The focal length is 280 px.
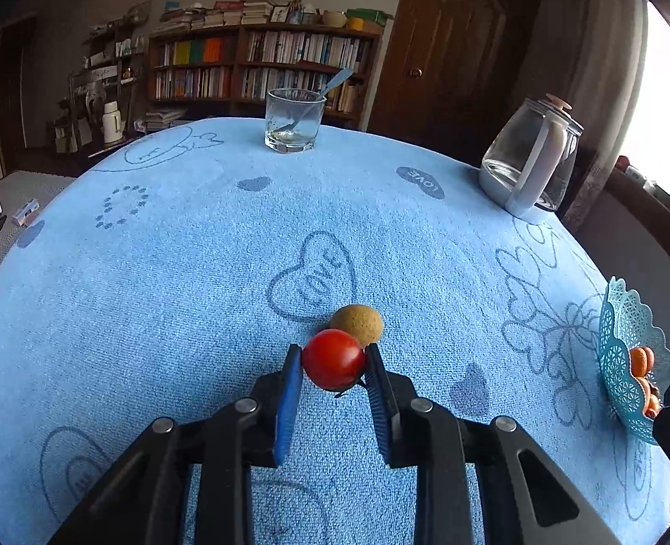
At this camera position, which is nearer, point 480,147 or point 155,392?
point 155,392

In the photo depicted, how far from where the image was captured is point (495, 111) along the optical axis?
4.426ft

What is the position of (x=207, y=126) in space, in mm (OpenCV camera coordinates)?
(-193, -223, 353)

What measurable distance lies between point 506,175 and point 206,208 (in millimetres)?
445

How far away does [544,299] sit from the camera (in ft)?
0.733

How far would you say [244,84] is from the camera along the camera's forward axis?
143.6 cm

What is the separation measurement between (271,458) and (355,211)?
21.8cm

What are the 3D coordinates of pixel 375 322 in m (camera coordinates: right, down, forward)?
(0.022, 0.027, 0.150)

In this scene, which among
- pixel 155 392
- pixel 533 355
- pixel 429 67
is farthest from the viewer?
pixel 429 67

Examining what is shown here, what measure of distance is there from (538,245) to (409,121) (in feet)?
5.230

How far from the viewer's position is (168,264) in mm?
164

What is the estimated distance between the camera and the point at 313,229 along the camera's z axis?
0.219 m

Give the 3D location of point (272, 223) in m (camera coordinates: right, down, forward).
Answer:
(-0.049, -0.038, 0.213)

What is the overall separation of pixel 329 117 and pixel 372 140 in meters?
1.322

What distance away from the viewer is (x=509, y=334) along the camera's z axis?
18.5 cm

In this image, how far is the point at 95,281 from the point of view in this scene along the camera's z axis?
0.447 ft

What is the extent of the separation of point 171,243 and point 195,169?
0.121 metres

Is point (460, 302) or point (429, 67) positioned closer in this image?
point (460, 302)

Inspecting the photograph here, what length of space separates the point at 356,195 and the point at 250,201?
0.347 feet

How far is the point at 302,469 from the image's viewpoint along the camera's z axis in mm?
102

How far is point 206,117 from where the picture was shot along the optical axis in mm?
1640

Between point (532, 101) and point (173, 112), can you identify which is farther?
point (173, 112)

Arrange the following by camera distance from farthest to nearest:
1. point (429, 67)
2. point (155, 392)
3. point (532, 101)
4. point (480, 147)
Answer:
point (480, 147) > point (429, 67) > point (532, 101) > point (155, 392)
